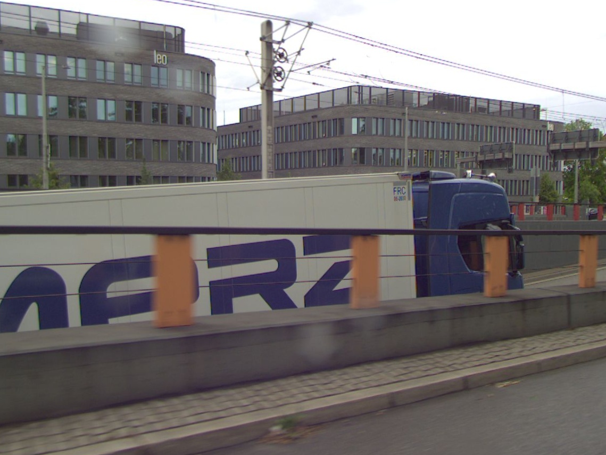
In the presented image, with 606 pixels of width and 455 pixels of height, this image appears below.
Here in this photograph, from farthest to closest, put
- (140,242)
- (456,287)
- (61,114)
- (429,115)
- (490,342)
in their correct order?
(429,115) → (61,114) → (456,287) → (490,342) → (140,242)

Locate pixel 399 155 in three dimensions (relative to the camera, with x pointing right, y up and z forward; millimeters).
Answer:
(12449, 8947, 68776)

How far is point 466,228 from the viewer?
873cm

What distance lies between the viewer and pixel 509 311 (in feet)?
20.6

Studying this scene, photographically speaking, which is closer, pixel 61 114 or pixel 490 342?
pixel 490 342

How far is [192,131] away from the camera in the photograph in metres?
55.6

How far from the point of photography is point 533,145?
268 ft

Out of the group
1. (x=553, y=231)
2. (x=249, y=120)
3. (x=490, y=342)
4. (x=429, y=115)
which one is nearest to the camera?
(x=490, y=342)

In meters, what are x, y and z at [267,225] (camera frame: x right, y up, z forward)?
(-0.43, 0.03, 6.27)

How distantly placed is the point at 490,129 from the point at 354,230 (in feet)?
247

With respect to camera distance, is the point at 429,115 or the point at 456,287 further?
the point at 429,115

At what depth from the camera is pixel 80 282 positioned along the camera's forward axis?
5026mm

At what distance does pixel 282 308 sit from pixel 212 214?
4.78ft

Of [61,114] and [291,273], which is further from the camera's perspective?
[61,114]

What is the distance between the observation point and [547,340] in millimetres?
6735

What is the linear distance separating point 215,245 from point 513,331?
3624 millimetres

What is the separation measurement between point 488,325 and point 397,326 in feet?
4.65

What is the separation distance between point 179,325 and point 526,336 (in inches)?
174

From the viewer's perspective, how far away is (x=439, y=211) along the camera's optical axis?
27.3ft

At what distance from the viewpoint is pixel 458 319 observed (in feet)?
18.9

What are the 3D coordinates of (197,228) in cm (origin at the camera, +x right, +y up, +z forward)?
(-117, -1, 573)

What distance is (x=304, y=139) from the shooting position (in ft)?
232

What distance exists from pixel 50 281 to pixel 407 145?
6746cm
